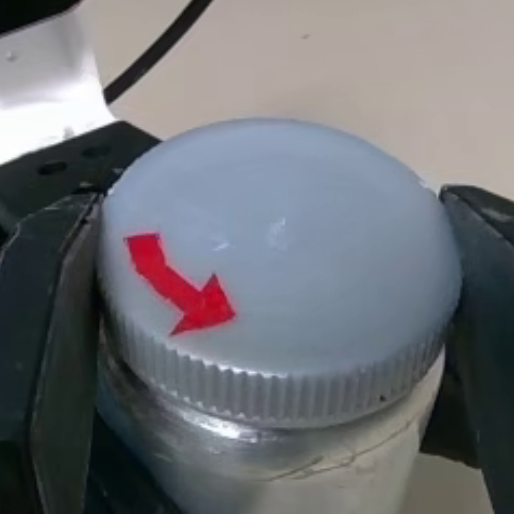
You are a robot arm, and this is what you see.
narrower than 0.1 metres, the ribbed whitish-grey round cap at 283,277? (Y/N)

Y

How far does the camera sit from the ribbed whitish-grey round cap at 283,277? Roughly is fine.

The camera is 11 centimetres from the ribbed whitish-grey round cap at 283,277.

